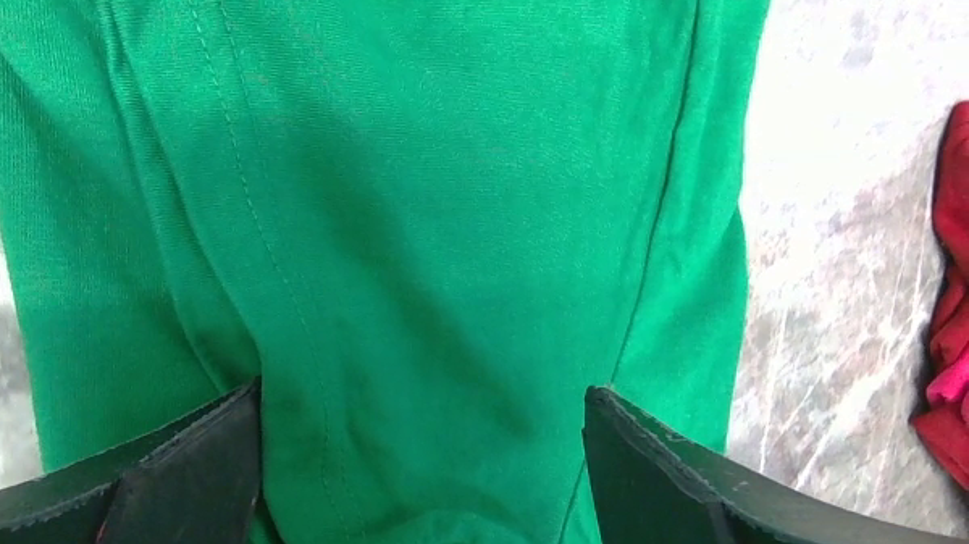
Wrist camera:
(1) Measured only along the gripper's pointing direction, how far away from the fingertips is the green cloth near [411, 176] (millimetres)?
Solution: About 49 mm
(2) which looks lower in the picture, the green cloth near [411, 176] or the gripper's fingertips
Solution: The gripper's fingertips
